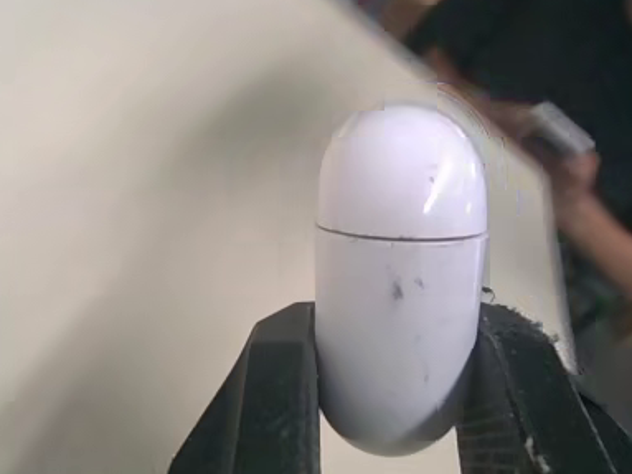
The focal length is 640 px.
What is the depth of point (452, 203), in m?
0.073
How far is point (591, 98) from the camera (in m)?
0.890
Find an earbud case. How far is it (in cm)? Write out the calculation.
Pixel: (401, 271)
Edge pixels: (397, 455), (404, 105)
Size in the image = √((404 − 397)² + (455 − 105)²) = 350 px
Real size ≈ 4.3 cm
Depth = focal length × real size ÷ size in the image = 640 × 4.3 ÷ 350 = 7.9 cm
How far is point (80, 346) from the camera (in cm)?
16.2
